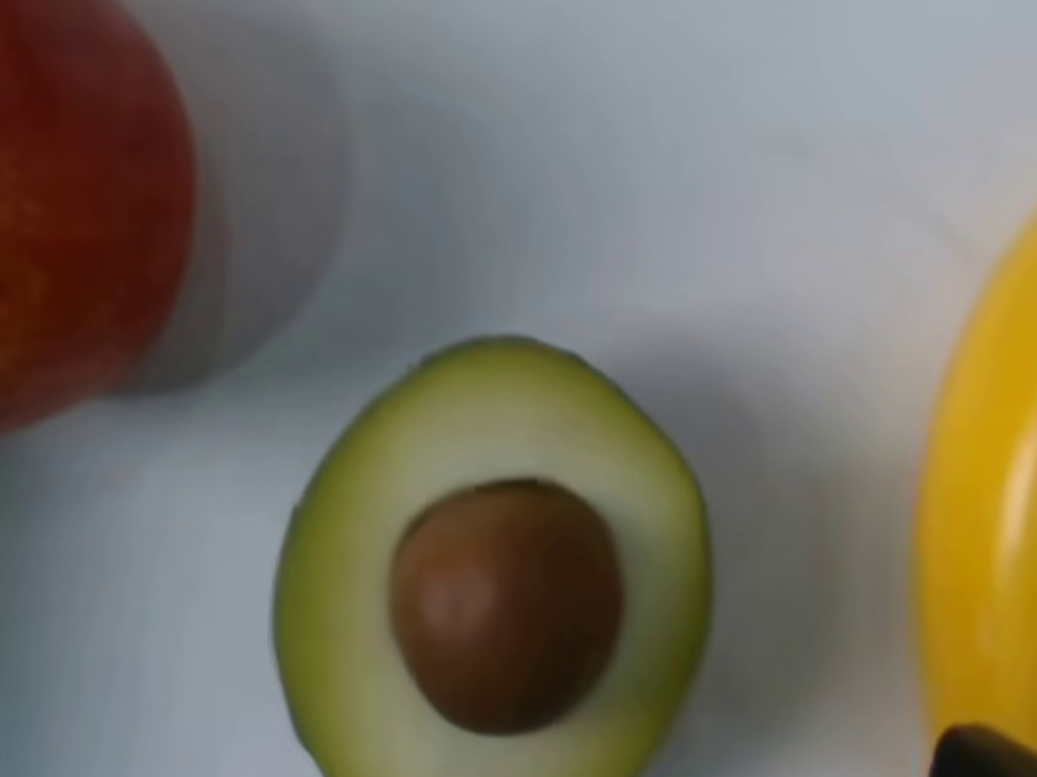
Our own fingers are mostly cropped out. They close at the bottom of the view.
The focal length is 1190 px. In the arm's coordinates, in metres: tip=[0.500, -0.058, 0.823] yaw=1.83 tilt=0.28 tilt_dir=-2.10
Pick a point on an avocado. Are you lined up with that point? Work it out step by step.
Avocado: pixel (500, 619)
Going straight down, the gripper lands at: (488, 622)
Error right in the picture ≈ 0.001 m
Error up in the picture ≈ 0.001 m
Picture right, in the arm's axes = (cos(yaw), sin(yaw)) = (cos(1.83), sin(1.83)) = (-0.256, 0.967)
Picture up, in the arm's axes = (-sin(yaw), cos(yaw)) = (-0.967, -0.256)
Move = error right · picture right + error up · picture up = 0.001 · (-0.256, 0.967) + 0.001 · (-0.967, -0.256) = (-0.001, 0.001) m
Target = tip + move = (0.500, -0.058) + (-0.001, 0.001) = (0.499, -0.057) m
Distance to move = √((-0.001)² + 0.001²) = 0.001 m
Lined up (within 0.02 m)? 0.001 < 0.02, so yes
